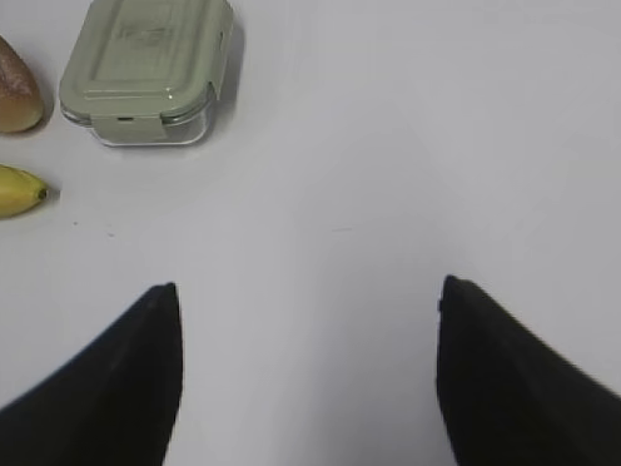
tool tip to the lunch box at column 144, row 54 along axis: 0.324 m
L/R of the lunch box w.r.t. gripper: left
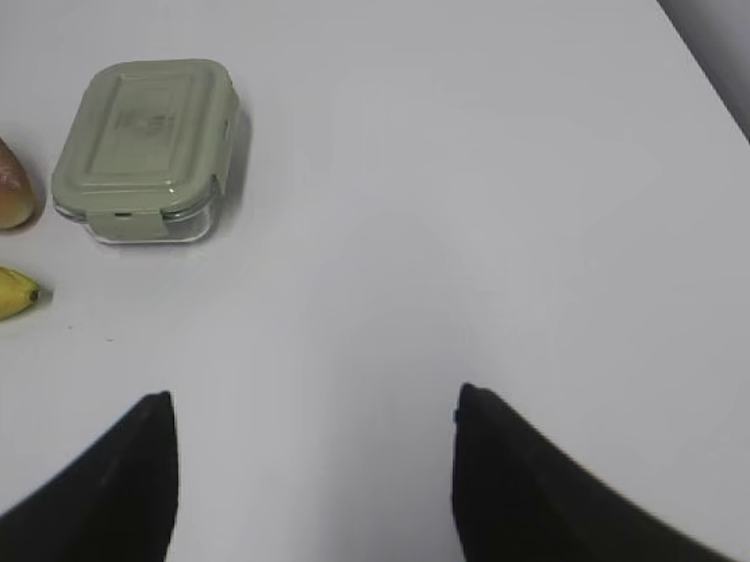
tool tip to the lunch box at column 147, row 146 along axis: 0.322 m
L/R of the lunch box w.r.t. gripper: left
